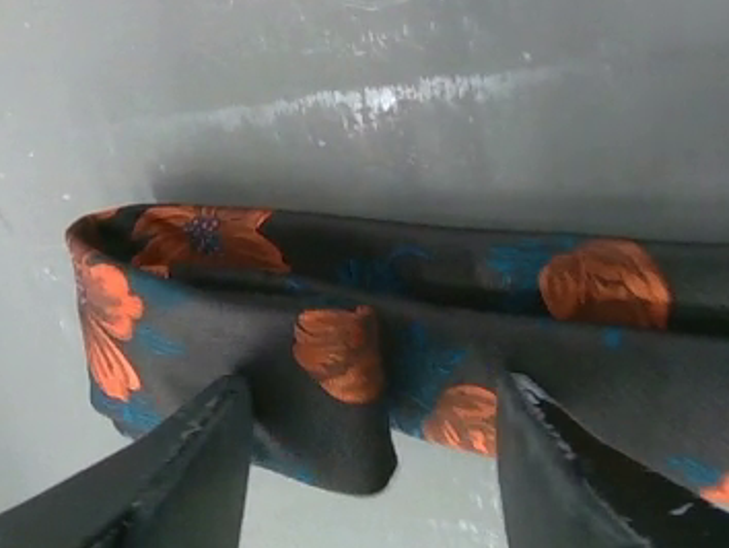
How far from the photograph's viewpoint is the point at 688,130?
12.9 centimetres

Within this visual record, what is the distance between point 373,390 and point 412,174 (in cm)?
4.2

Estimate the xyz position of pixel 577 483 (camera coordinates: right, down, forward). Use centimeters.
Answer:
(2.4, 2.4, 9.2)

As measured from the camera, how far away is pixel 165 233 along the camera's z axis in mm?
177

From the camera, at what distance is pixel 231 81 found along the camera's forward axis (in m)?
0.16

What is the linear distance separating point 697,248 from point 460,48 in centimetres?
5.2

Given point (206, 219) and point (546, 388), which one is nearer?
point (546, 388)

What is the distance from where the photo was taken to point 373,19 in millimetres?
145

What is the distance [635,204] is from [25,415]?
0.20 metres

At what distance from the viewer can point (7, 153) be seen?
20.4 centimetres

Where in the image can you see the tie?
(622, 289)

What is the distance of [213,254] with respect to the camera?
0.18 metres

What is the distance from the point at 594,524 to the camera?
0.261ft

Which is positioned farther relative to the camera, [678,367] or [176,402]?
[176,402]

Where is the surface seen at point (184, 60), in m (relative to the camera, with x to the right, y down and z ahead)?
(-0.037, -0.044, 0.167)

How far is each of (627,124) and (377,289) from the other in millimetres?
58

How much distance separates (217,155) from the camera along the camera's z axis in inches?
6.86

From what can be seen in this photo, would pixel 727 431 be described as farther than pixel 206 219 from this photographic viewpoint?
No
